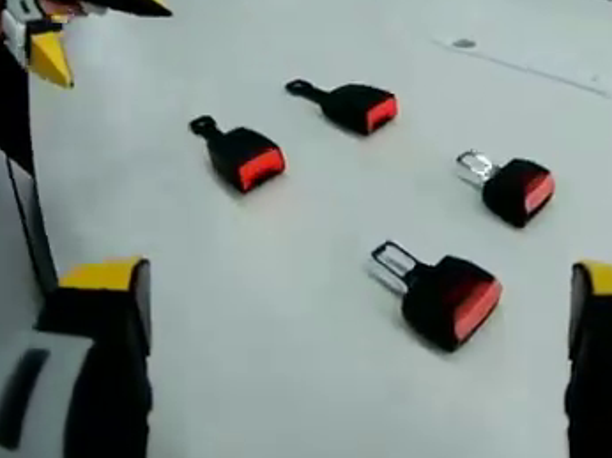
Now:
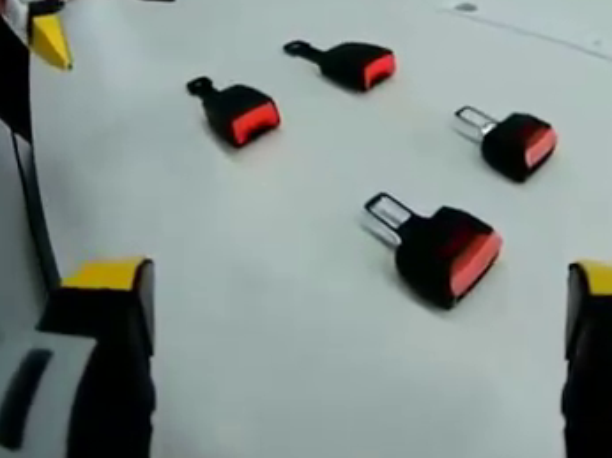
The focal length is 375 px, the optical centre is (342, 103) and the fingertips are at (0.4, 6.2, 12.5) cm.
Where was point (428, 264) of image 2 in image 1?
[433, 311]
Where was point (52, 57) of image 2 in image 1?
[52, 75]
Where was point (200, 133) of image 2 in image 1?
[205, 175]
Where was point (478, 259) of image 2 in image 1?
[480, 305]
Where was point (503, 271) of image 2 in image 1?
[503, 316]
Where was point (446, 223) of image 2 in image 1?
[450, 272]
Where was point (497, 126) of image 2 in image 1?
[498, 172]
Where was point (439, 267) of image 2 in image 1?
[443, 314]
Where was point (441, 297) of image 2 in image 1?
[445, 341]
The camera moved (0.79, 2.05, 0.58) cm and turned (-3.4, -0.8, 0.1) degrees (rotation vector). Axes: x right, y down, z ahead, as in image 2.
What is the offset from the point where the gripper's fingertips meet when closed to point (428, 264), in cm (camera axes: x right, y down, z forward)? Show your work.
Same point in image 1: (433, 311)
Lens distortion: too large to triangulate
Depth: about 17.7 cm
Right of the camera: about 4.5 cm
Down from the camera: about 8.3 cm
Offset = (right, down, depth) - fingertips = (4.5, 8.3, 17.7) - (0.4, 6.2, 12.5) = (4.1, 2.1, 5.2) cm
Would the fingertips close on that exact spot? no
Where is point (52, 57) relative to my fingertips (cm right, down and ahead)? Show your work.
Same point in image 1: (52, 75)
Lens distortion: too large to triangulate
Depth: about 21.4 cm
Right of the camera: about -21.4 cm
Down from the camera: about -3.4 cm
Offset = (right, down, depth) - fingertips = (-21.4, -3.4, 21.4) - (0.4, 6.2, 12.5) = (-21.8, -9.6, 8.9) cm
Would the fingertips close on that exact spot? no
